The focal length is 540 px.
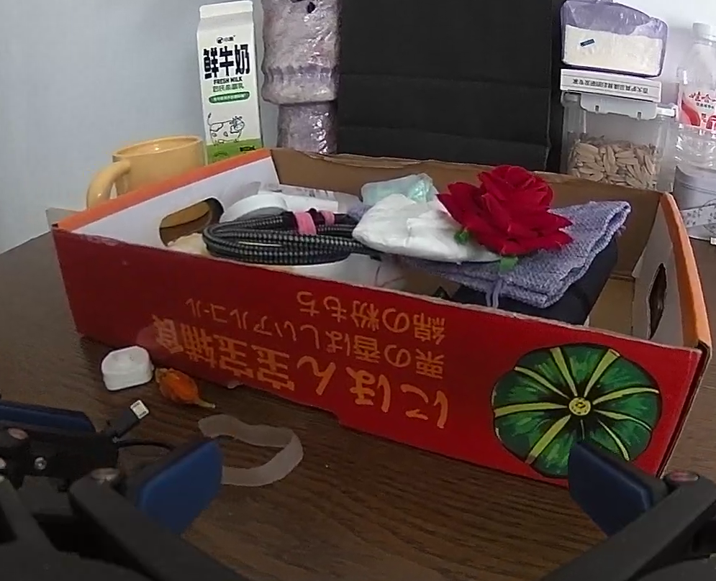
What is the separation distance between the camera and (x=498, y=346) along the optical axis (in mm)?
171

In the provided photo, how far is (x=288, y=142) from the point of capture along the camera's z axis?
0.678 m

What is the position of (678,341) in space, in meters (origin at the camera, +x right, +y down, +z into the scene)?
(0.115, 0.017, 0.168)

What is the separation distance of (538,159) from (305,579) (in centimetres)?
48.2

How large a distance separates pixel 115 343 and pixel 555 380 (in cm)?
23.8

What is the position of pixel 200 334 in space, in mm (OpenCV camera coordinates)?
(-73, 20, 240)

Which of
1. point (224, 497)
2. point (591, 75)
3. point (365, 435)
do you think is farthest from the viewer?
point (591, 75)

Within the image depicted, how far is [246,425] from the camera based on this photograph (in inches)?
8.92

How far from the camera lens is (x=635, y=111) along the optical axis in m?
0.443

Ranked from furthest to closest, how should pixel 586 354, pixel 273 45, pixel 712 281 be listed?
pixel 273 45
pixel 712 281
pixel 586 354

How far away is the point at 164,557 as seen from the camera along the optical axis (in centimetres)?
6.1

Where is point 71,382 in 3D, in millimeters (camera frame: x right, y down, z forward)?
(-158, 48, 260)

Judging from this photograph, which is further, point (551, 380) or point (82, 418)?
point (82, 418)

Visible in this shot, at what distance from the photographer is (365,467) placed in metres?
0.202

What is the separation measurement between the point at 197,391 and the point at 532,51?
1.489 feet

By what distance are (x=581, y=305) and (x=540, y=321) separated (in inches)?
3.19

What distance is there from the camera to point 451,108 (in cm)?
55.6

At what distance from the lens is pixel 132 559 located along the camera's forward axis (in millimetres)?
62

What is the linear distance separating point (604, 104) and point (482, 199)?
325 millimetres

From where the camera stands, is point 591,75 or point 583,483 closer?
point 583,483

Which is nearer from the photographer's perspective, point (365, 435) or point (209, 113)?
point (365, 435)

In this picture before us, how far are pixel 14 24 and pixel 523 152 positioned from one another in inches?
52.49

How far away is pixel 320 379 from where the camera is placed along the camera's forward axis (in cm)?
21.5
